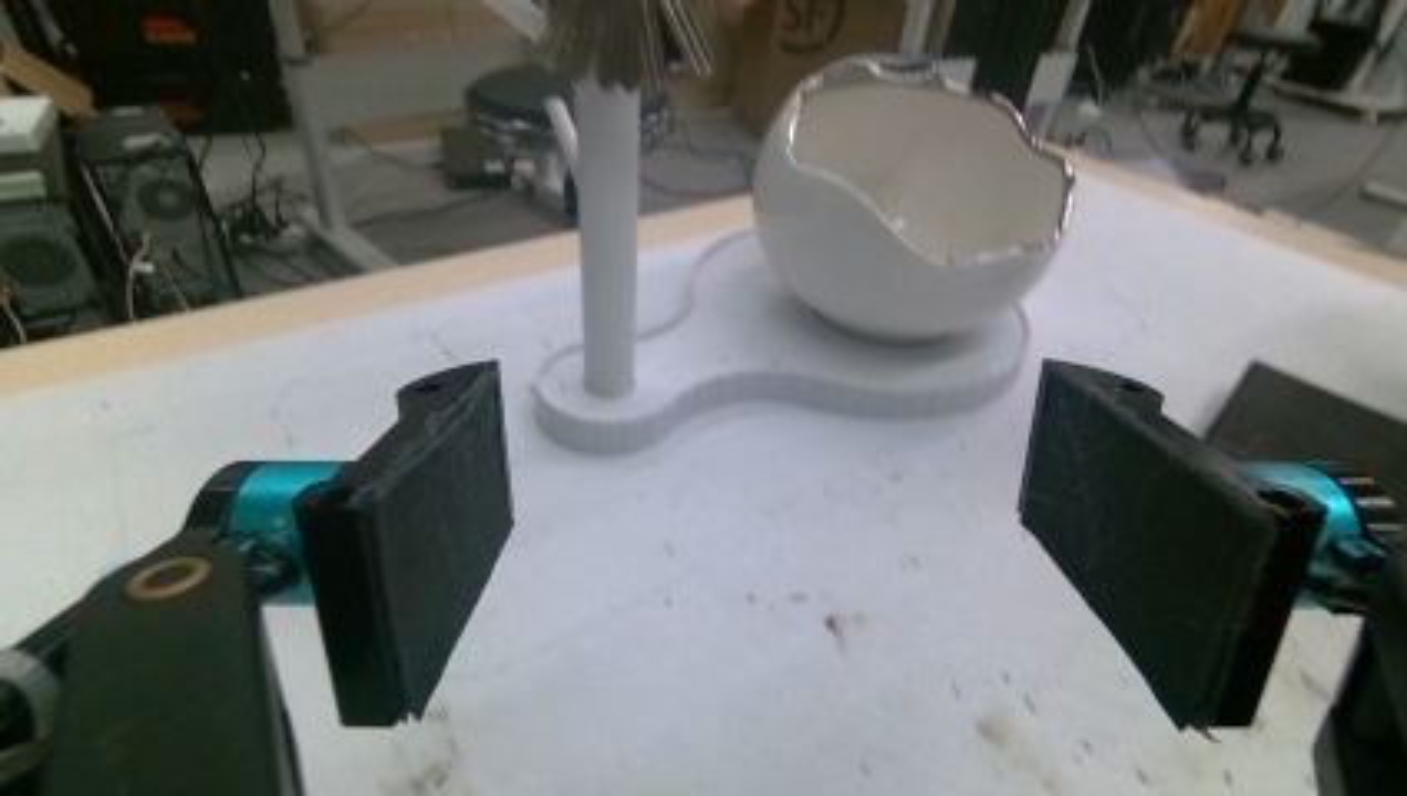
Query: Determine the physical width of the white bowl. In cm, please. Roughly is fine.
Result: 12 centimeters
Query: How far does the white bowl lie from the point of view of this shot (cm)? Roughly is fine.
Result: 37 centimeters
